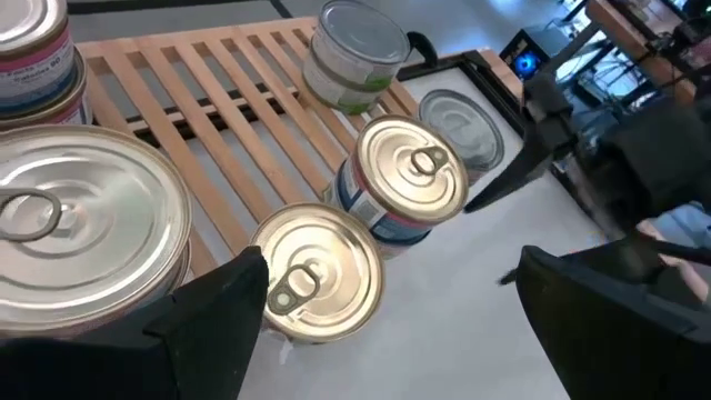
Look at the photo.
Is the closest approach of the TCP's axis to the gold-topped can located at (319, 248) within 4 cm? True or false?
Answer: false
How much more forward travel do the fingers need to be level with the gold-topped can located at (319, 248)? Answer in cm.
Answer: 10.2 cm
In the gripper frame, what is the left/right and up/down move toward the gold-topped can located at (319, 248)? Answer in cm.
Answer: left by 3.5 cm; down by 4.7 cm
